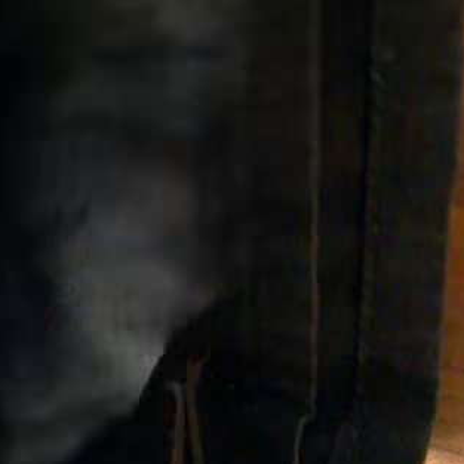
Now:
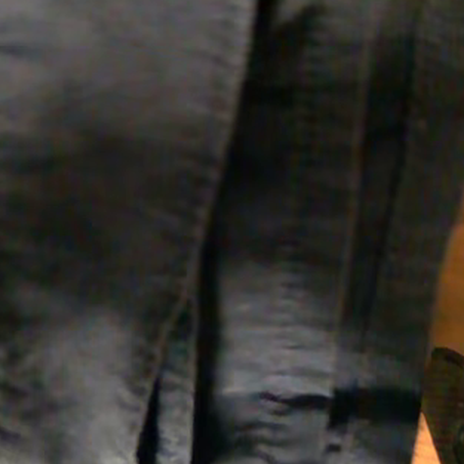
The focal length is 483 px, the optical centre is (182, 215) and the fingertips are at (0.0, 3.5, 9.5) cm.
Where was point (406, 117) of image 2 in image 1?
[370, 49]
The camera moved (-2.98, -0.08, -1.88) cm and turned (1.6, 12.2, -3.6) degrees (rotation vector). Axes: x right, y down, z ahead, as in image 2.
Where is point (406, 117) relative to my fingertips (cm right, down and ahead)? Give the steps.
In image 1: (370, 49)
Lens distortion: small
With the camera's turn undone = (370, 49) rotated by (-1.6, -12.2, 3.6) degrees = (267, 81)
Disparity in x = 267 - 406 = -139 px
Pixels from centre = 267 - 182 = 85 px
Depth = (focal length × move right - pixels from centre × move ahead) / disparity = (483 × (-2.98) - 85 × (-1.88)) / (-139) = (-1439.34 - (-159.8)) / (-139) = -1279.54 / (-139) = 9.2 cm
Right of the camera = (x - centre x) × depth / focal length = (406 - 182) × 9.2 / 483 = 4.3 cm
Down from the camera = (y - centre y) × depth / focal length = (117 - 215) × 9.2 / 483 = -1.9 cm
From the fingertips = (right, down, depth) - fingertips = (4.3, -1.9, 9.2) - (0.0, 3.5, 9.5) = (4.3, -5.4, -0.3) cm
Is that point where the fingertips would close? no
